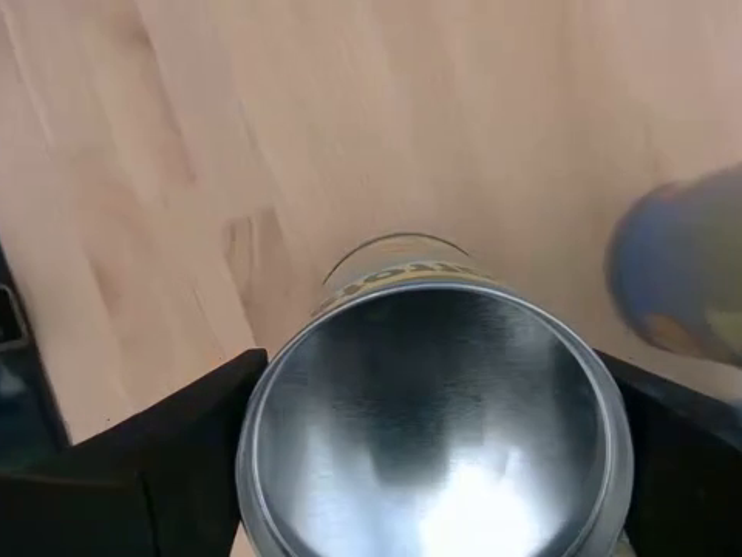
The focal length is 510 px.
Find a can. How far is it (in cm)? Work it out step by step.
Location: (438, 446)
Edge pixels: (252, 395), (619, 395)
Size in pixels = 619 - 252 = 367 px
Actual size ~ 6.3 cm
Distance from the camera = focal length * actual size / size in pixels = 510 * 6.3 / 367 = 8.8 cm
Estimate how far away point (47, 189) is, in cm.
35.0
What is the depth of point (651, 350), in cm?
19.2
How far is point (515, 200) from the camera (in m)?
0.195
